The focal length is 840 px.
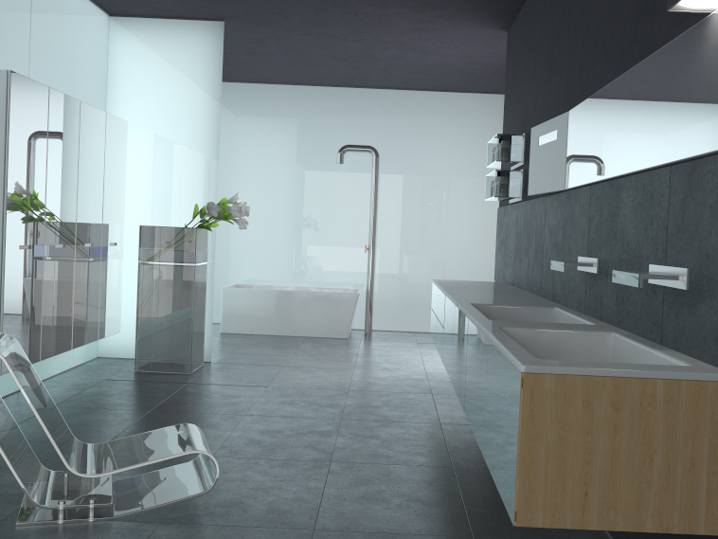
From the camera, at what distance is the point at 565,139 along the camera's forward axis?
5.64 m

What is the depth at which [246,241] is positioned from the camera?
1319 cm

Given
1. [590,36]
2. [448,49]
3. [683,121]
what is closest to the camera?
[683,121]

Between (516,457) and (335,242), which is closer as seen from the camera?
(516,457)

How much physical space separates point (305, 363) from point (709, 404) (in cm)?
707

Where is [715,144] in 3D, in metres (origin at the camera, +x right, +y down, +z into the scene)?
(1.30, -0.46, 3.02)

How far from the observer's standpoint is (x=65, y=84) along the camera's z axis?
8164 millimetres

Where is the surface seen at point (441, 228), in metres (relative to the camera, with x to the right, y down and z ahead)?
(1.30, -0.64, 13.08)

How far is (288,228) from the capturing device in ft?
43.2

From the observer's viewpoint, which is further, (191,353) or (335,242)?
(335,242)

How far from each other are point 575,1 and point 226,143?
823cm

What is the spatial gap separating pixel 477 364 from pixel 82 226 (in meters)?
4.78

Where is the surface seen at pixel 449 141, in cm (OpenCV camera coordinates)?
(141, -199, 1302)

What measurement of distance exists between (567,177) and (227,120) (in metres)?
8.50

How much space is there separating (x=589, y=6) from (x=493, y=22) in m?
3.58

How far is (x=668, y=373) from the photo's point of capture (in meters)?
2.84

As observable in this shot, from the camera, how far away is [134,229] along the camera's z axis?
30.8 ft

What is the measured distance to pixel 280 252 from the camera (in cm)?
1318

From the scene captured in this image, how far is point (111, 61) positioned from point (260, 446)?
210 inches

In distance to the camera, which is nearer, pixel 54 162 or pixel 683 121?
pixel 683 121

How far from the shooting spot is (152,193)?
9.35m

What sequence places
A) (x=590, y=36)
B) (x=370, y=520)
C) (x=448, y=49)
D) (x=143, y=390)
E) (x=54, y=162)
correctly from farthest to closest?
1. (x=448, y=49)
2. (x=143, y=390)
3. (x=54, y=162)
4. (x=590, y=36)
5. (x=370, y=520)

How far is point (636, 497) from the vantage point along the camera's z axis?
9.37ft
